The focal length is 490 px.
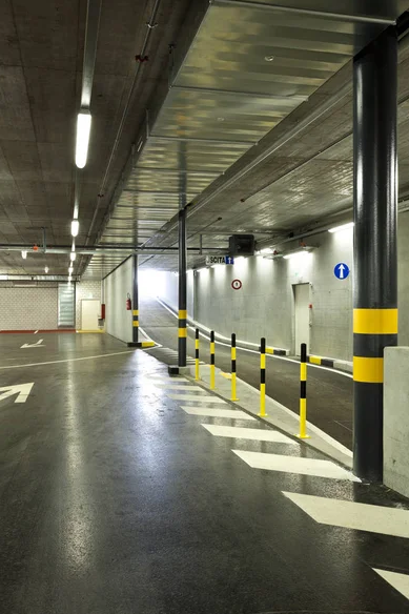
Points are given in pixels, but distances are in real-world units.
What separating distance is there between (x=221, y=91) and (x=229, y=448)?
155 inches

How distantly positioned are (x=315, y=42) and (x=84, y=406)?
6.29 m

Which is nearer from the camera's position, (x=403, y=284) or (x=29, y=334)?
(x=403, y=284)

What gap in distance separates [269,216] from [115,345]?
10292 millimetres

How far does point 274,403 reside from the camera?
8.23 meters

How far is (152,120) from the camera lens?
21.0 ft

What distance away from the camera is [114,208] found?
10.8 meters

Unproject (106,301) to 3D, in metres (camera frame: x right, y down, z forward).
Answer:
(-6.73, -0.40, 33.71)

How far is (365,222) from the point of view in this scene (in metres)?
4.57

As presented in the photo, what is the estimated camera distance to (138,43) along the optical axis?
5.35 meters

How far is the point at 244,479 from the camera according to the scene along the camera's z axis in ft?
15.0

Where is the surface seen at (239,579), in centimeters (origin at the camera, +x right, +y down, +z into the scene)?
(20, 161, 289)

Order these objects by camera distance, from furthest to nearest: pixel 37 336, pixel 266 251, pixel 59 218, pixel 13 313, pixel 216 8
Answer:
1. pixel 13 313
2. pixel 37 336
3. pixel 266 251
4. pixel 59 218
5. pixel 216 8

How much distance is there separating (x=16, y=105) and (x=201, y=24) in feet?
12.8

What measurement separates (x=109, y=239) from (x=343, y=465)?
1210 cm

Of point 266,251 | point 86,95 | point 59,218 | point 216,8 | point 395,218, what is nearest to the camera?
point 216,8

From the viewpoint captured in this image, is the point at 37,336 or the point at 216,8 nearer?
the point at 216,8

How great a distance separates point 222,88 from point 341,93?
5.35 ft

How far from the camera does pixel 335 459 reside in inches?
202

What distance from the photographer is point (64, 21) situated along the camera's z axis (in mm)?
4873

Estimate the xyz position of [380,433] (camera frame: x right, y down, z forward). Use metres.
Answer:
(1.61, 1.16, 4.49)

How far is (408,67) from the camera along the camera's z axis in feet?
18.5

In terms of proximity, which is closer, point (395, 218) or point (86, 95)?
point (395, 218)
